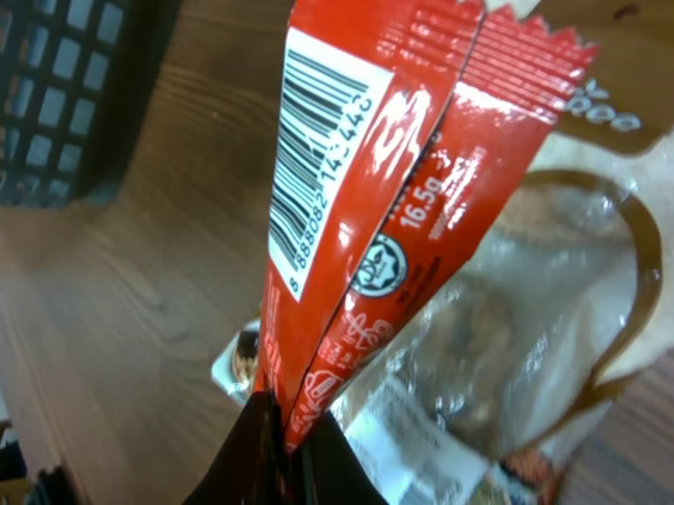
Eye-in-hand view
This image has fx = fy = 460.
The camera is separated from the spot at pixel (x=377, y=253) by 62 mm.
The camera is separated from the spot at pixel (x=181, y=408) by 292 mm.
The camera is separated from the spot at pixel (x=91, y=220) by 411 mm.
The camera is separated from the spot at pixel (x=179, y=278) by 313 mm.
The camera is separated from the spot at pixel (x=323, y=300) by 68 mm.
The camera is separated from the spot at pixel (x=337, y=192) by 64 mm.
